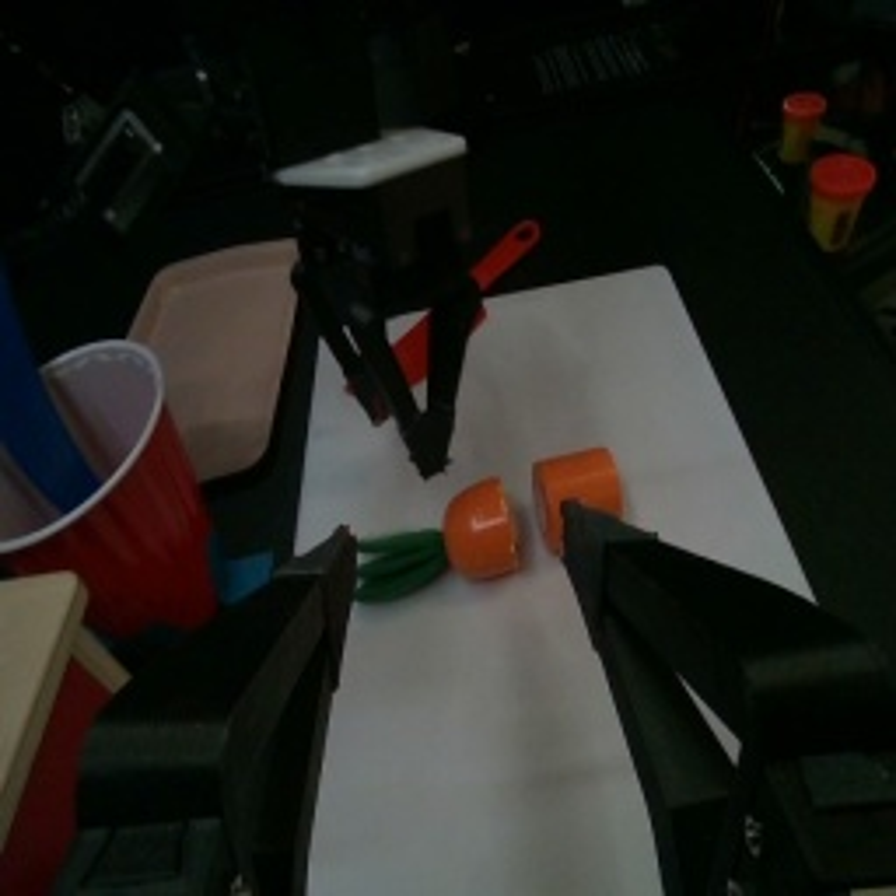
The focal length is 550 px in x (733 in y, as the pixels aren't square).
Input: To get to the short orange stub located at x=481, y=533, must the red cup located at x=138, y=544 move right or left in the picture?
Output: right
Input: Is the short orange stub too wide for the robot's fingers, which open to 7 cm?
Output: no
